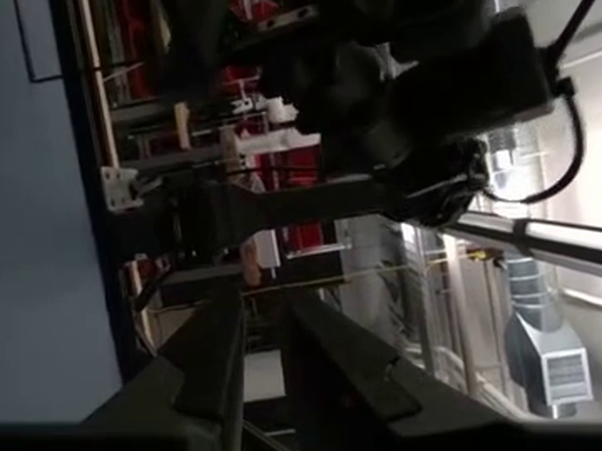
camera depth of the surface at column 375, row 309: 203.3 in
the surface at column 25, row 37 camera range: 18.0 in
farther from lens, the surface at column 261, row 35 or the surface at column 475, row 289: the surface at column 475, row 289
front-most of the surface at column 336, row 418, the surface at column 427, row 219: the surface at column 336, row 418
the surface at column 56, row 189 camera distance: 18.6 in
